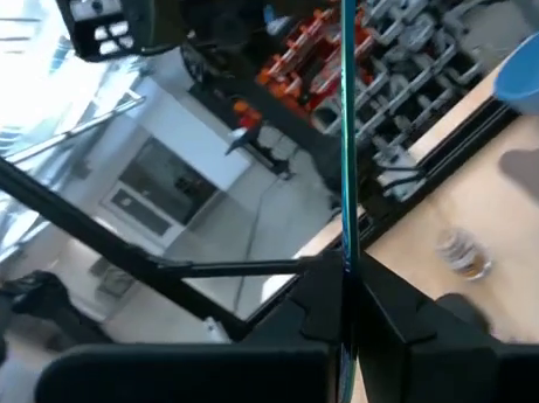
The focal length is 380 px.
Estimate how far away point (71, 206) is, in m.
0.61
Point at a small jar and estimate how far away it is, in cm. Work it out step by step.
Position in the image: (461, 251)
Edges: (442, 231), (483, 275)
Apparent span = sqrt((483 - 442)**2 + (275 - 231)**2) = 60 px
Actual span ~ 6.6 cm
Distance from the camera = focal length * actual span / apparent span = 380 * 6.6 / 60 = 41.8 cm
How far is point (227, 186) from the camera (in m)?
4.73
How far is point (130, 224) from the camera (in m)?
4.68
